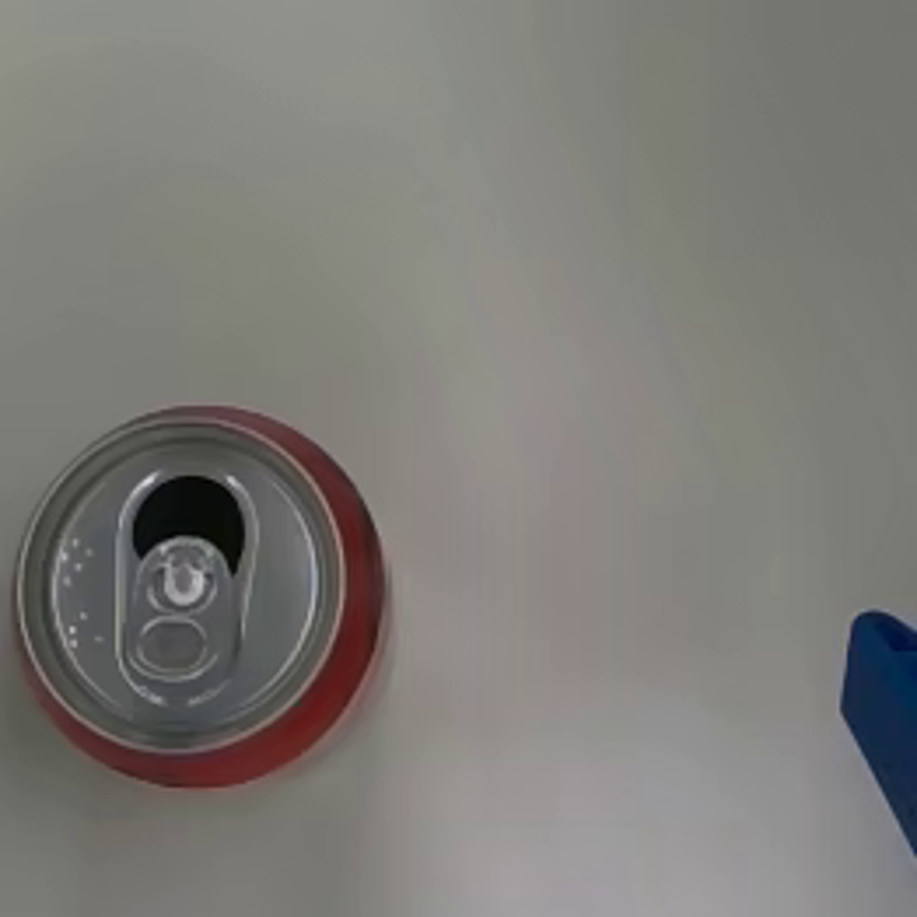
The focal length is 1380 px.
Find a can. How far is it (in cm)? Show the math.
Position in the image: (180, 596)
Edges: (201, 407), (201, 785)
Size in the image = 785 − 407 = 378 px
Real size ≈ 6.3 cm
Distance from the camera = focal length × real size ÷ size in the image = 1380 × 6.3 ÷ 378 = 23.0 cm
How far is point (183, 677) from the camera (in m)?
0.22
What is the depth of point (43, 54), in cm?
40.3
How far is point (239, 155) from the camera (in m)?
0.39
